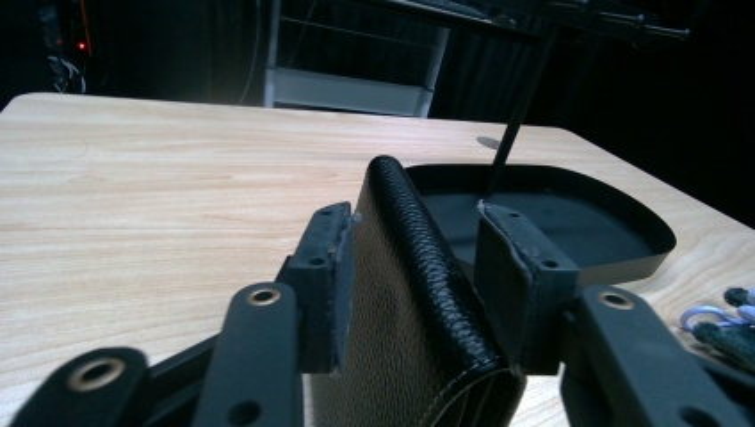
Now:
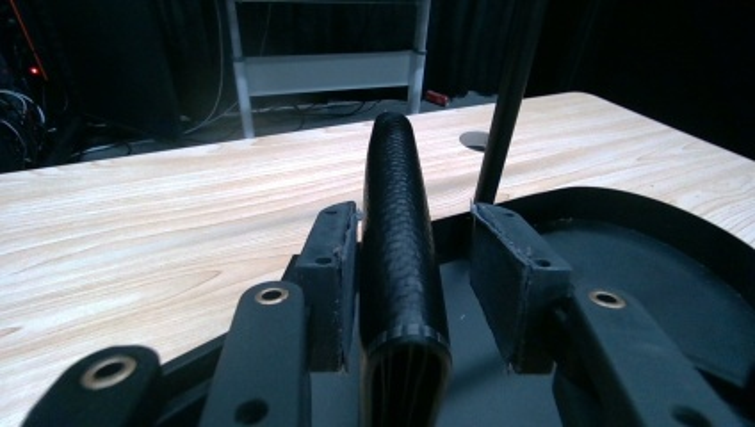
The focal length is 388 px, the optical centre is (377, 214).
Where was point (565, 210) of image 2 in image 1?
[545, 182]
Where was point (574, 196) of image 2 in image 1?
[552, 173]
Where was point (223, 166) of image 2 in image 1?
[318, 124]
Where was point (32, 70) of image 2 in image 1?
[80, 45]
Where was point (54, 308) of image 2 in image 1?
[243, 172]
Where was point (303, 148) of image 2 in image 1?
[369, 124]
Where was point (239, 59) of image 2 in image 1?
[272, 67]
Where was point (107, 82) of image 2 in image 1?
[148, 67]
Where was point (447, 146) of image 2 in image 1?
[465, 141]
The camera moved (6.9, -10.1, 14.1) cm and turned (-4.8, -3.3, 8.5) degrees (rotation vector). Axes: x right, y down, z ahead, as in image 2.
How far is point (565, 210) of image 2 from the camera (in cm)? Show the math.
Same point in image 1: (545, 182)
Lens distortion: small
With the camera's turn undone = (545, 182) rotated by (4.8, 3.3, -8.5) degrees = (565, 120)
Parallax in y = 120 - 210 = -90 px
Pixels from centre = 120 - 214 = -94 px
Depth = (focal length * move down - pixels from centre * move ahead) / parallax = (388 * (-10.1) - (-94) * 14.1) / (-90) = (-3918.8 - (-1325.4)) / (-90) = -2593.4 / (-90) = 28.8 cm
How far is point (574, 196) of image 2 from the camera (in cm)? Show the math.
Same point in image 1: (552, 173)
Lens distortion: small
With the camera's turn undone = (552, 173) rotated by (4.8, 3.3, -8.5) degrees = (572, 110)
Parallax in y = 110 - 196 = -86 px
Pixels from centre = 110 - 214 = -104 px
Depth = (focal length * move down - pixels from centre * move ahead) / parallax = (388 * (-10.1) - (-104) * 14.1) / (-86) = (-3918.8 - (-1466.4)) / (-86) = -2452.4 / (-86) = 28.5 cm
